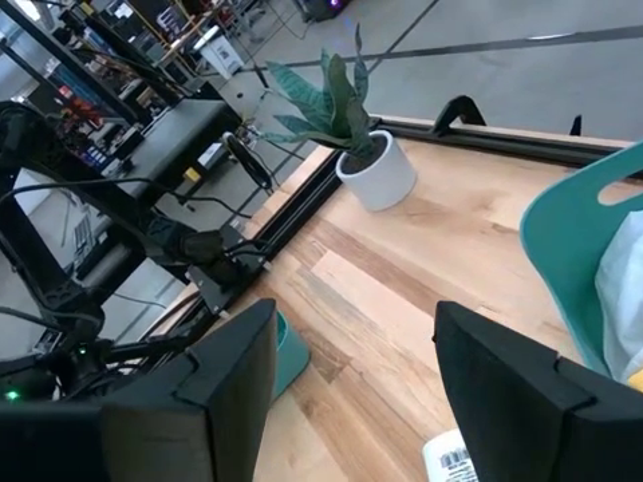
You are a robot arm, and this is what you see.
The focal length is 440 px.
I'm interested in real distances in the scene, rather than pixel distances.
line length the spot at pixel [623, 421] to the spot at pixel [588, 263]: 36 centimeters
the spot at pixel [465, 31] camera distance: 287 centimeters
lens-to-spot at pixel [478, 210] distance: 53 centimeters
